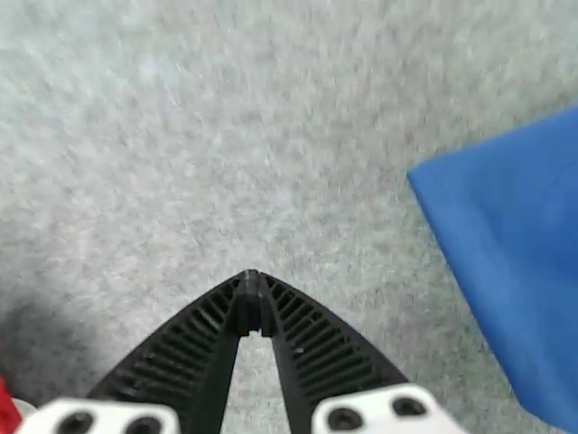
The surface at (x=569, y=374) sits 17.3 centimeters from the camera.
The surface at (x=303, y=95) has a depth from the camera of 21.9 centimeters.
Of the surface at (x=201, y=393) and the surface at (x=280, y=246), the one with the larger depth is the surface at (x=280, y=246).
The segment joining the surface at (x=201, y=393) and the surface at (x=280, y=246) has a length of 13.7 centimeters.
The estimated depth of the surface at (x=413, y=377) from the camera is 21.3 centimeters.
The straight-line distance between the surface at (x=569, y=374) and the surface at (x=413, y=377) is 6.9 centimeters.
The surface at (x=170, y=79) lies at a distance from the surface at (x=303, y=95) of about 7.2 centimeters.
